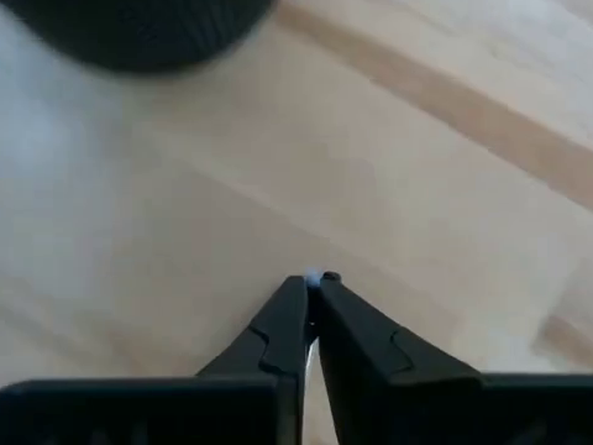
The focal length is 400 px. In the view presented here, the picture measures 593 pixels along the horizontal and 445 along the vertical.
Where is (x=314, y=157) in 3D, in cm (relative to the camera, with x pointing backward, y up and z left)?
(-9.9, 1.6, -0.4)

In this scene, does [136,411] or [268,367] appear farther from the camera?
[268,367]

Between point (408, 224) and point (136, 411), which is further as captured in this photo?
point (408, 224)

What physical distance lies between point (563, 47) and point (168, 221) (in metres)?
0.109

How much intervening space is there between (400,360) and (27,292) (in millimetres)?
87

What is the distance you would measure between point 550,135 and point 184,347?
10.8cm

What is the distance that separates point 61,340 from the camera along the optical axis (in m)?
0.096

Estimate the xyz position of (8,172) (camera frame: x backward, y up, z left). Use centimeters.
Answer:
(-9.1, 1.2, 6.8)

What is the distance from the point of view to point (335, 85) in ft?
0.323

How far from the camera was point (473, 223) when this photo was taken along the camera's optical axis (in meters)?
0.106

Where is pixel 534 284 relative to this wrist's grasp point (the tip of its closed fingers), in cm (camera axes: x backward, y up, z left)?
(0.0, 0.2, -5.8)

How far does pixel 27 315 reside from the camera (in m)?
0.094

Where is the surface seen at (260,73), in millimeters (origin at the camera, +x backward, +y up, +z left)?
(-96, 36, 9)

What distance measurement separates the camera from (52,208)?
0.305 feet

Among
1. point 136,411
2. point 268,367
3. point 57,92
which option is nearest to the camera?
point 136,411

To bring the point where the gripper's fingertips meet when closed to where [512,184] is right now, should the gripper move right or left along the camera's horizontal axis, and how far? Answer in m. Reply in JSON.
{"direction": "right", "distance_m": 0.050}

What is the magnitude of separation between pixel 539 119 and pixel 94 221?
0.375ft

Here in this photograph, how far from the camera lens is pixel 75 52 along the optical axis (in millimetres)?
89

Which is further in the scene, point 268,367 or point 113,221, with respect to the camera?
point 113,221

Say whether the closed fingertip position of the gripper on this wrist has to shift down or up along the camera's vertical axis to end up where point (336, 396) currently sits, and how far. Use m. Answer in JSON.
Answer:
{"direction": "down", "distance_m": 0.017}

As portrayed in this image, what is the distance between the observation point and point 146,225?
96 millimetres

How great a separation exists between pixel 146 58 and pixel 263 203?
4.3 centimetres

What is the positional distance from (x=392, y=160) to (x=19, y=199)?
3.57 inches

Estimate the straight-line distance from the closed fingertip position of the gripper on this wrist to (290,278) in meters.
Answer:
0.013

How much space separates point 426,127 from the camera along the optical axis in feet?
0.335

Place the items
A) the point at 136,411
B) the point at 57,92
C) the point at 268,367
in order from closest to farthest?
the point at 136,411 < the point at 268,367 < the point at 57,92

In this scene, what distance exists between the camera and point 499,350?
0.110 metres
